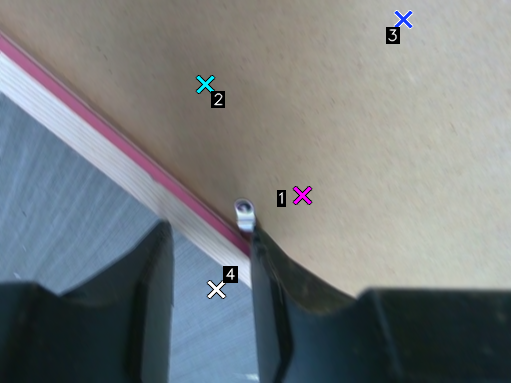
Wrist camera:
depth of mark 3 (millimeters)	95
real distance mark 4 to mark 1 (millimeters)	93
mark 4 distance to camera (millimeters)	201
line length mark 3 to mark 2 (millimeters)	59
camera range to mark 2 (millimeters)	112
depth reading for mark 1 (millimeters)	138
